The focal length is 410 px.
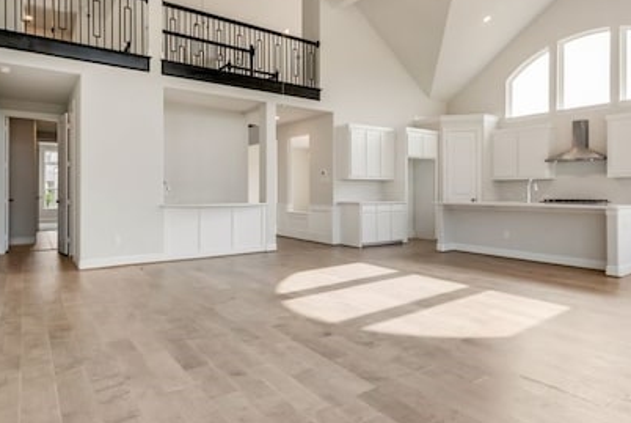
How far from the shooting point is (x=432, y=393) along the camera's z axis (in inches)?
86.6

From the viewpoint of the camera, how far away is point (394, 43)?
28.5 ft

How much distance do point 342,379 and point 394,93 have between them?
773 centimetres

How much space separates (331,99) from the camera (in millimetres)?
7992

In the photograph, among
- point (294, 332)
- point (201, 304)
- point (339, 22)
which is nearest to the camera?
point (294, 332)

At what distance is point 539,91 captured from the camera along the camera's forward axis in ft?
28.6

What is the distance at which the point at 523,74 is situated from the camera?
892cm

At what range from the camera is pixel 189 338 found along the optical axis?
2.90 meters

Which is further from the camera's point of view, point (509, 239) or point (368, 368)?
point (509, 239)

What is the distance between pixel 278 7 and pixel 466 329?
29.7 ft

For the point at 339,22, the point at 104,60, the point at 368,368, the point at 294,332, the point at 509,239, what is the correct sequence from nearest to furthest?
the point at 368,368 → the point at 294,332 → the point at 104,60 → the point at 509,239 → the point at 339,22

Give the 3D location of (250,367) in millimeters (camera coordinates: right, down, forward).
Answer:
(-399, 922, 2469)

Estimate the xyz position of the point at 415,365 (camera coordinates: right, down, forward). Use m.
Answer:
(0.59, 0.92, 2.54)

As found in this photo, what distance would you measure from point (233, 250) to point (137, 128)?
2.42 metres

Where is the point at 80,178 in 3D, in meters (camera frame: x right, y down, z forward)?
(-3.12, -0.45, 5.19)

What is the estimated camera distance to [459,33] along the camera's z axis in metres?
8.01

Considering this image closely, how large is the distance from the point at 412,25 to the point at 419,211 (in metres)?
4.03

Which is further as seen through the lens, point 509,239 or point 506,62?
point 506,62

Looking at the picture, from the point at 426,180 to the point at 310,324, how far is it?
6969 mm

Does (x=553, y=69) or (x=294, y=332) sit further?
(x=553, y=69)

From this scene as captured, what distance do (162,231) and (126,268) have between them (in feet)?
2.43

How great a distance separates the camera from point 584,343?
2976 mm

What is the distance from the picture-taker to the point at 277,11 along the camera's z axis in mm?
9799
